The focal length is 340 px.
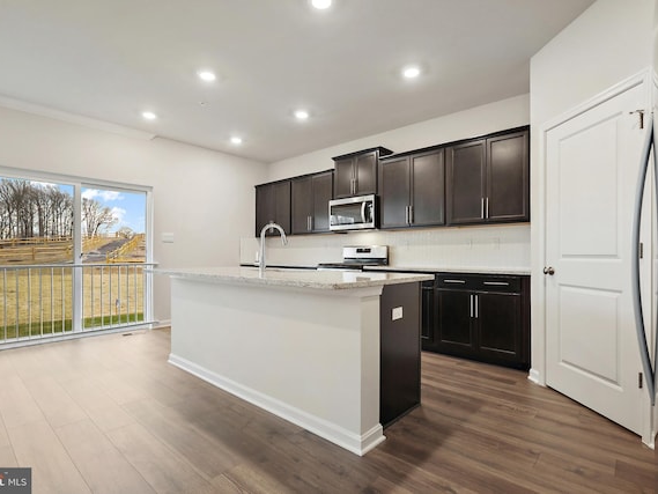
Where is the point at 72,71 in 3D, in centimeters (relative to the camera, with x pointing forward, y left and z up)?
(315, 242, 165)

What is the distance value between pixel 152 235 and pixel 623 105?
17.3 ft

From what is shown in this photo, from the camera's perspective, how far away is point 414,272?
153 inches

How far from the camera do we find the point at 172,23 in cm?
252

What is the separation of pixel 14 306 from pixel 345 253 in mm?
4206

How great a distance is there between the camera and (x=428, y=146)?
4413mm

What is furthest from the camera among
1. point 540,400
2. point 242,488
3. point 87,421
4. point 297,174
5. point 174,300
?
point 297,174

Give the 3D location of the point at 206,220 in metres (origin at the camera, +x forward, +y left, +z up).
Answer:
(5.62, 2.04, 0.44)

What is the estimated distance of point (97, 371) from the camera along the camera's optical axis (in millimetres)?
3050

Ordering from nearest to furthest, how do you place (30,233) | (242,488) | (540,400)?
1. (242,488)
2. (540,400)
3. (30,233)

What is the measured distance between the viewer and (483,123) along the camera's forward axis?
403cm

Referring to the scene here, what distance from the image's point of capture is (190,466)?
1.71 meters

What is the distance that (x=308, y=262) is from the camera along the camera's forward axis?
19.8 ft

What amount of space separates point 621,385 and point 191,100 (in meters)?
4.50

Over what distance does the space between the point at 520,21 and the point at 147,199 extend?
485 cm

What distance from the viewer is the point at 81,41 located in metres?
2.71

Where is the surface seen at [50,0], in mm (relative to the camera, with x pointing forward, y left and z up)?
(2268, 1891, 1670)

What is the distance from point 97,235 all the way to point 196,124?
6.57 feet

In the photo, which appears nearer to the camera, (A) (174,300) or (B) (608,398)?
(B) (608,398)

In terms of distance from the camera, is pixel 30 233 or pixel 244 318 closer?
pixel 244 318

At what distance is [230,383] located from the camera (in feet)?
8.74

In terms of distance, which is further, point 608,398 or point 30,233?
point 30,233

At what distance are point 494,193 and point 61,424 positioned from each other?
4.04 meters
